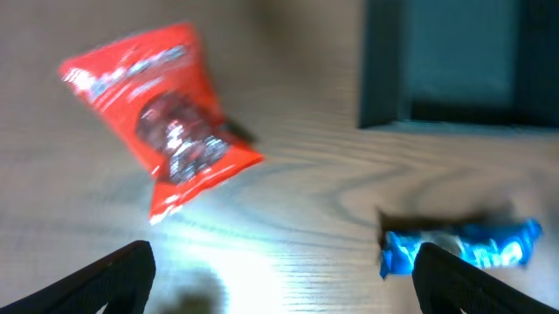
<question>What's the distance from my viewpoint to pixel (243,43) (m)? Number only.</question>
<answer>0.285</answer>
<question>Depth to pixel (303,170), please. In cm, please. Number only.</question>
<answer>30.0</answer>
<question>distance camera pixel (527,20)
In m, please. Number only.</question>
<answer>0.322</answer>
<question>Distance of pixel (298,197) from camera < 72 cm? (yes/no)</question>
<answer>yes</answer>
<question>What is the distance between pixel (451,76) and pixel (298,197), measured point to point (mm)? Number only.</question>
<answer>225</answer>
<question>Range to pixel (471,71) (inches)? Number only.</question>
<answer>13.0</answer>
